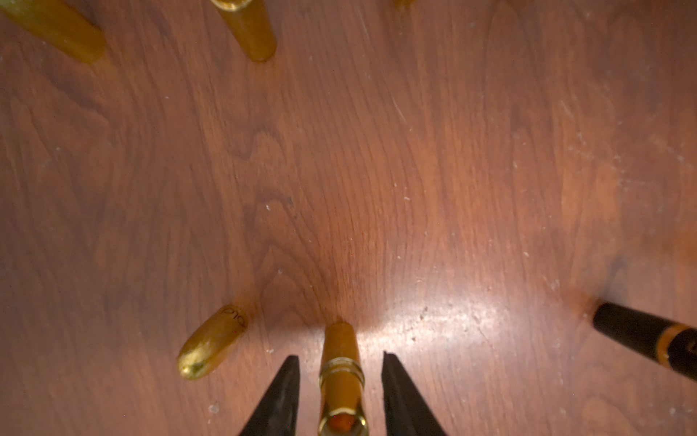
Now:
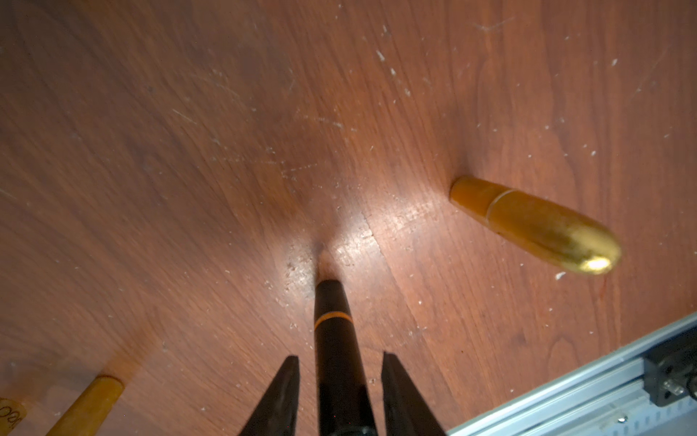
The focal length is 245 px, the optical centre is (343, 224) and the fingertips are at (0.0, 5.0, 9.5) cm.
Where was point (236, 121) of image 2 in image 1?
[602, 126]
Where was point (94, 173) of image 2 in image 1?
[474, 124]
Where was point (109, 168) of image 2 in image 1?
[488, 125]
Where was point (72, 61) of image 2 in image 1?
[512, 46]
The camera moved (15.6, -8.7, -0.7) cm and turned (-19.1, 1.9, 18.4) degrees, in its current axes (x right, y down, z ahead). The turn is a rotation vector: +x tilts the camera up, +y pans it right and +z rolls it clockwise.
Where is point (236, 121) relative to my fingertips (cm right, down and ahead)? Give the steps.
In image 1: (602, 126)
Lens distortion: small
Corrected for the turn = (602, 126) rotated by (19.1, -1.9, -18.4) degrees = (589, -87)
Shift in x = 589 - 236 = 353 px
Pixels from centre = 589 - 343 = 246 px
Depth = (focal length × move right - pixels from centre × move ahead) / shift = (245 × 15.6 - 246 × (-0.7)) / 353 = (3822 - (-172.2)) / 353 = 3994.2 / 353 = 11.3 cm
Right of the camera ≈ -5.0 cm
Down from the camera ≈ -4.4 cm
Offset = (right, down, depth) - fingertips = (-5.0, -4.4, 11.3) - (0.0, 5.0, 9.5) = (-5.0, -9.4, 1.8) cm
Is that point where the fingertips would close? no
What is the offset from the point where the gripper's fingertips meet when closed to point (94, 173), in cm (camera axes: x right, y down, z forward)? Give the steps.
In image 1: (474, 124)
Lens distortion: small
Corrected for the turn = (474, 124) rotated by (19.1, -1.9, -18.4) degrees = (434, -36)
Shift in x = 434 - 94 = 340 px
Pixels from centre = 434 - 343 = 91 px
Depth = (focal length × move right - pixels from centre × move ahead) / shift = (245 × 15.6 - 91 × (-0.7)) / 340 = (3822 - (-63.7)) / 340 = 3885.7 / 340 = 11.4 cm
Right of the camera = (x - centre x) × depth / focal length = (94 - 343) × 11.4 / 245 = -11.6 cm
Down from the camera = (y - centre y) × depth / focal length = (173 - 224) × 11.4 / 245 = -2.4 cm
Offset = (right, down, depth) - fingertips = (-11.6, -2.4, 11.4) - (0.0, 5.0, 9.5) = (-11.6, -7.4, 1.9) cm
Is that point where the fingertips would close? no
